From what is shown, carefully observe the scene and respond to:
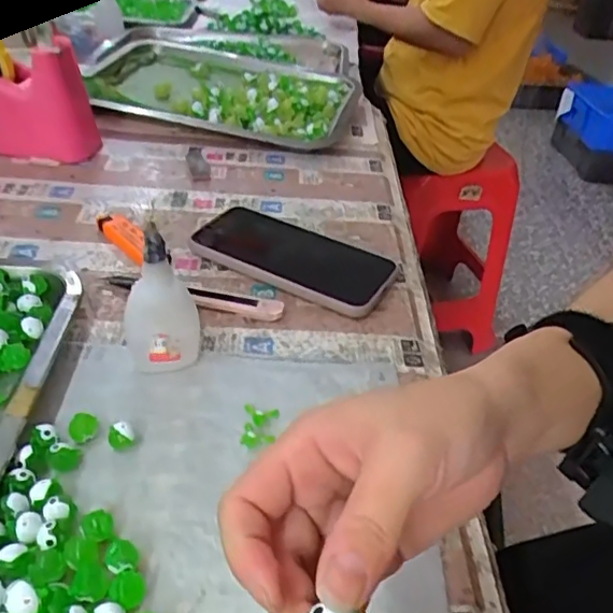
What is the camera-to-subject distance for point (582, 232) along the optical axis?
244.1 cm

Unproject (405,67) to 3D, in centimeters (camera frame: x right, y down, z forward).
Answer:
(20.0, -48.2, 123.2)

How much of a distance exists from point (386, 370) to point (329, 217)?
0.205m

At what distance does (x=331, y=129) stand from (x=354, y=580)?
1.908 feet

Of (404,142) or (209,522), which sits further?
(404,142)

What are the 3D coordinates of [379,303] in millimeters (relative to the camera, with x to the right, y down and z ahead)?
(55, -2, 464)

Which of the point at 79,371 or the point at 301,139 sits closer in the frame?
the point at 79,371

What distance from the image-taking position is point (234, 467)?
0.344m

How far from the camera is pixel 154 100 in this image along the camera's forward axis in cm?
71.0

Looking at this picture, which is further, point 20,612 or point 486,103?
point 486,103

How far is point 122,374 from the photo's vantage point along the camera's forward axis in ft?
1.285

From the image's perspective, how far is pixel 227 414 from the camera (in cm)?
37.1

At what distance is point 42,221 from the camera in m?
0.527

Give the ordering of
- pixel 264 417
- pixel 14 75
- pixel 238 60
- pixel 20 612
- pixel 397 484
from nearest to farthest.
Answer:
pixel 397 484, pixel 20 612, pixel 264 417, pixel 14 75, pixel 238 60

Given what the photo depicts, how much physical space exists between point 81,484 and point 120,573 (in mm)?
68

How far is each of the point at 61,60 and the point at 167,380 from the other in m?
0.358

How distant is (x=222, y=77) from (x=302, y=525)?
674 mm

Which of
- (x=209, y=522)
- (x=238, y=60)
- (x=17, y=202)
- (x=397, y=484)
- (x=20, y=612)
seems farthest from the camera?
(x=238, y=60)

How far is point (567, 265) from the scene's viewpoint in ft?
7.185

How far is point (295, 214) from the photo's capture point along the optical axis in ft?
1.845

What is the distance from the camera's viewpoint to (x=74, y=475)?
33.0 centimetres

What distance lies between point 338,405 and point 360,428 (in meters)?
0.015

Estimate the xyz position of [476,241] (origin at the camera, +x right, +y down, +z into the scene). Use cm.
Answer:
(62.3, -23.8, 223.5)
